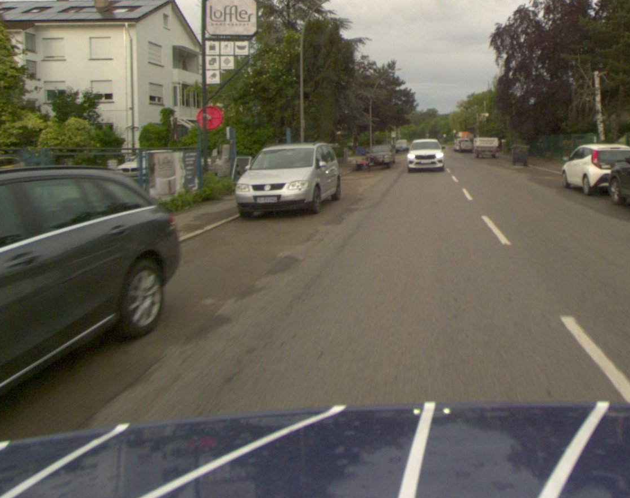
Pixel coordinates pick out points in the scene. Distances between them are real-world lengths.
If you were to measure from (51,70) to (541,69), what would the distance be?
113ft

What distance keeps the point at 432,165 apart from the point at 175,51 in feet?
88.1

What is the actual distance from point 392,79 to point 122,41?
130 ft

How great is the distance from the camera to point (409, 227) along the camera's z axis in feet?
32.4

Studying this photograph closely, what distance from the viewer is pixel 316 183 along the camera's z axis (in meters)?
12.0

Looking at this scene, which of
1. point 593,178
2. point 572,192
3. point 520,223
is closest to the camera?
point 520,223

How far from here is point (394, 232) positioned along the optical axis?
9380 mm

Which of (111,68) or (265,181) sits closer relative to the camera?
(265,181)

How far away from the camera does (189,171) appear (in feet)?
48.5

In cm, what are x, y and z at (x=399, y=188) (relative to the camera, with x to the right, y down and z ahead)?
(310, -211, 1802)

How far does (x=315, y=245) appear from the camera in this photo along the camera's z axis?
8824 millimetres

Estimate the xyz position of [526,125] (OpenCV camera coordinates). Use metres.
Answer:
(15.79, -8.91, 34.99)

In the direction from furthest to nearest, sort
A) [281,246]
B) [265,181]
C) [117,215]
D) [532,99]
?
[532,99] → [265,181] → [281,246] → [117,215]

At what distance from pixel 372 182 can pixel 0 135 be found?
73.1ft

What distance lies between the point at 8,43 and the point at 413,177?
24.8m

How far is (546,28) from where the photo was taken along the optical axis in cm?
3611

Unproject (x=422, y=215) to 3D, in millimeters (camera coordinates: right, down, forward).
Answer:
(2395, -694, 11063)

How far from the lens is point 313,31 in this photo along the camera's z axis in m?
27.3

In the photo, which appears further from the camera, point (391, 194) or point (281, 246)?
point (391, 194)

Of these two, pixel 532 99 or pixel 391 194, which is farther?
pixel 532 99

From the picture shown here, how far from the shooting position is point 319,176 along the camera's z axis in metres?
12.2

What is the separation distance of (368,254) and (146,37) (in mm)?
33135

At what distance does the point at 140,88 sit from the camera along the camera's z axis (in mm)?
35291
